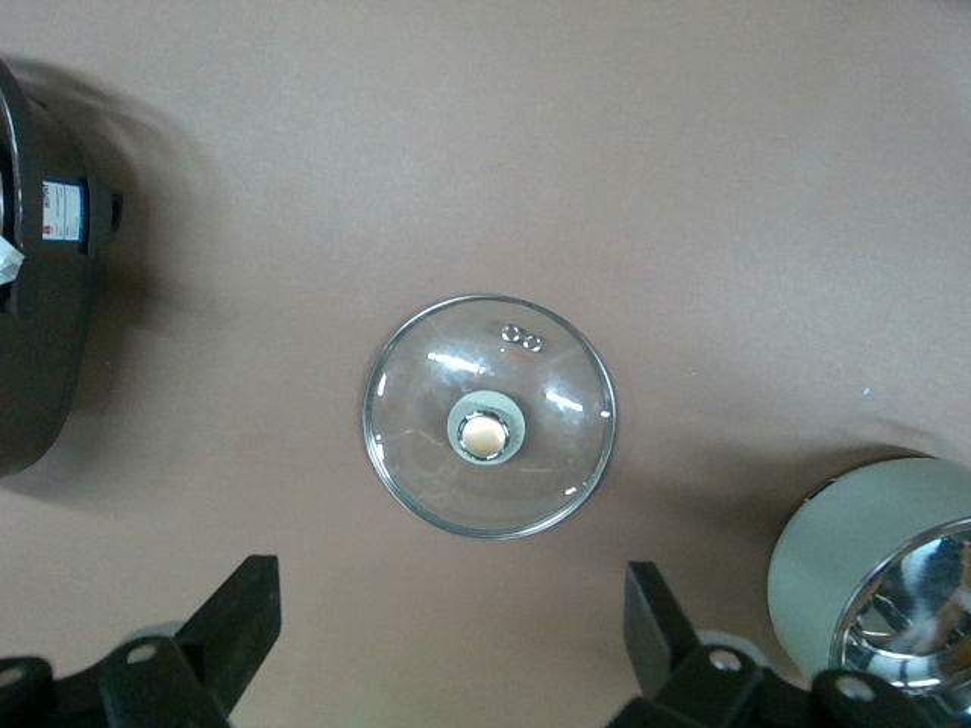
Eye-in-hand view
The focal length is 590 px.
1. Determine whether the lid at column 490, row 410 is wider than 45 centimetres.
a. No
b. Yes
a. No
